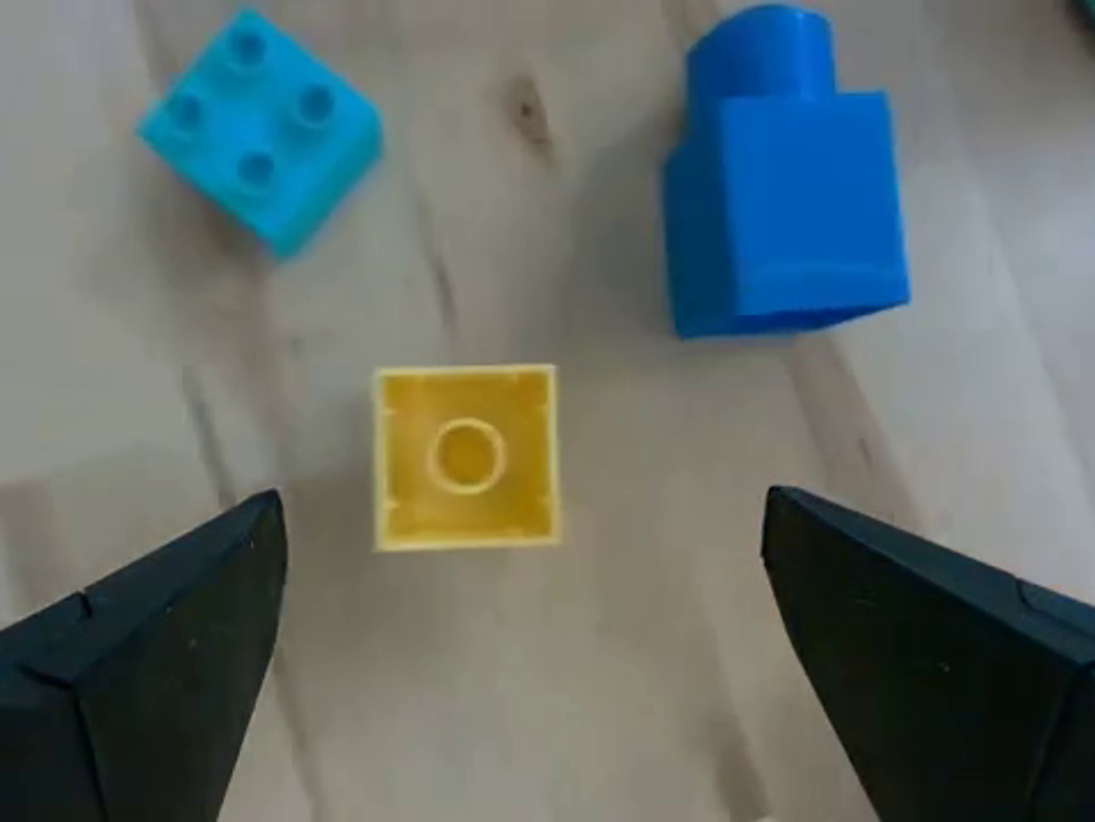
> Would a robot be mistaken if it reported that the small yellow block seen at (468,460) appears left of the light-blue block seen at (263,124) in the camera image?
yes
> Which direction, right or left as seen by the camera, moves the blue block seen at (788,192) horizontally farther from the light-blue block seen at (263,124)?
right
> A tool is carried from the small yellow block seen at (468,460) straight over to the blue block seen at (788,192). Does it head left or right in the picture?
right
